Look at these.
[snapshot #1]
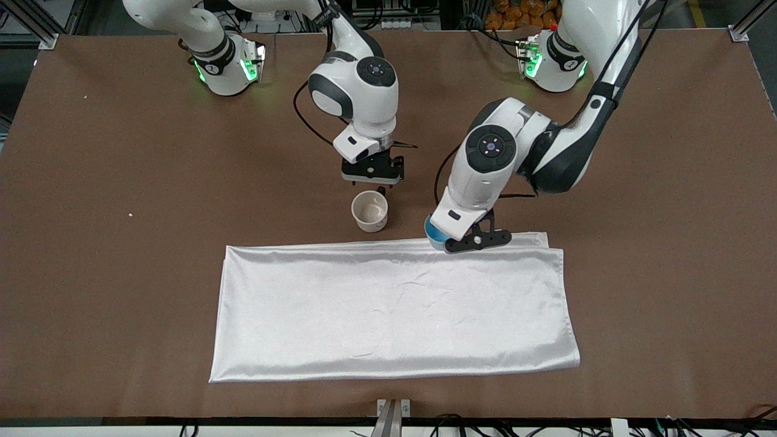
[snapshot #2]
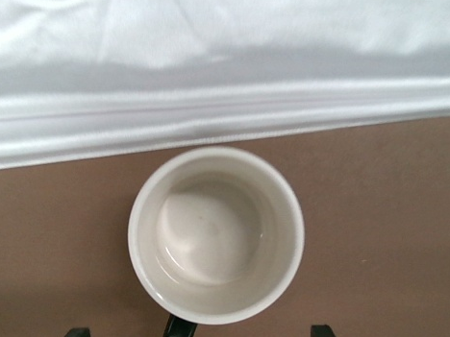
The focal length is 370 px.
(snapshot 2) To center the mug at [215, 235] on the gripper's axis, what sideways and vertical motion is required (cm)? 0.3 cm right / 1.6 cm up
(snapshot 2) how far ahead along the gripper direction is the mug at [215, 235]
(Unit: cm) About 12.2 cm
